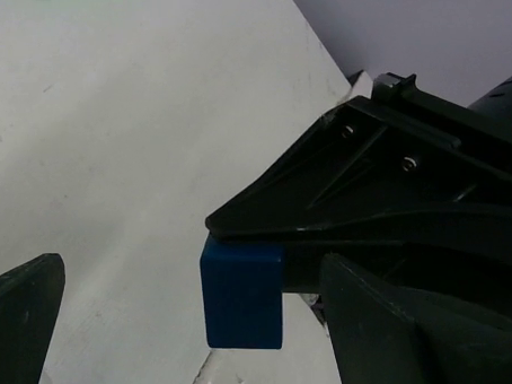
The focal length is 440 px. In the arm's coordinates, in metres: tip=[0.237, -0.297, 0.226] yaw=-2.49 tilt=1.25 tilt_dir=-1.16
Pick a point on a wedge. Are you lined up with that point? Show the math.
Wedge: at (240, 298)
Where the gripper would land if lowered straight down: (14, 325)
Error right in the image ≈ 0.024 m
Error up in the image ≈ -0.003 m
Image right, in the arm's axes = (cos(yaw), sin(yaw)) = (cos(-2.49), sin(-2.49)) = (-0.795, -0.606)
Image up, in the arm's axes = (-sin(yaw), cos(yaw)) = (0.606, -0.795)
Move = error right · image right + error up · image up = 0.024 · (-0.795, -0.606) + (-0.003) · (0.606, -0.795) = (-0.021, -0.012) m
Target = tip + move = (0.237, -0.297) + (-0.021, -0.012) = (0.216, -0.309) m
Distance to move = √((-0.021)² + (-0.012)²) = 0.024 m
Lined up (within 0.02 m)? 0.024 ≥ 0.02, so no
